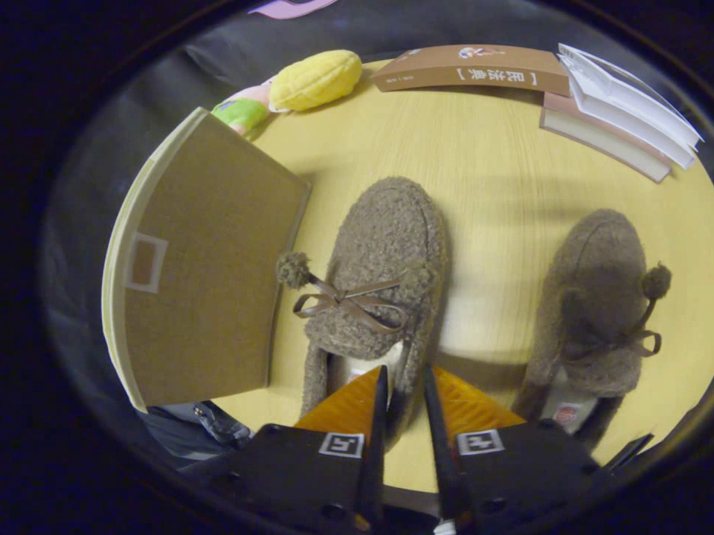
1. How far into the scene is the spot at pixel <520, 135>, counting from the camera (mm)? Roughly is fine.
~179 millimeters.
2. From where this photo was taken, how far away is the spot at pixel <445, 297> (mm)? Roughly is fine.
~176 millimeters.
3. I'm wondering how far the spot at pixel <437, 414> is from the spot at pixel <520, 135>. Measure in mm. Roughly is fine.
~289 millimeters.
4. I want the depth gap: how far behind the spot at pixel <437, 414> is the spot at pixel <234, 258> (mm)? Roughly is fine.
~120 millimeters.
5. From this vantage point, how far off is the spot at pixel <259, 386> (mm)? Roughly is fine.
~228 millimeters.
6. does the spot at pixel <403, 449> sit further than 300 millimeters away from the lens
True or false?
False.
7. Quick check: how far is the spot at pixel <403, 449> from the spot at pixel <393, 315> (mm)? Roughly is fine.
~158 millimeters.
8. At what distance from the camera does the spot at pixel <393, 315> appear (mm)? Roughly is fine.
~127 millimeters.
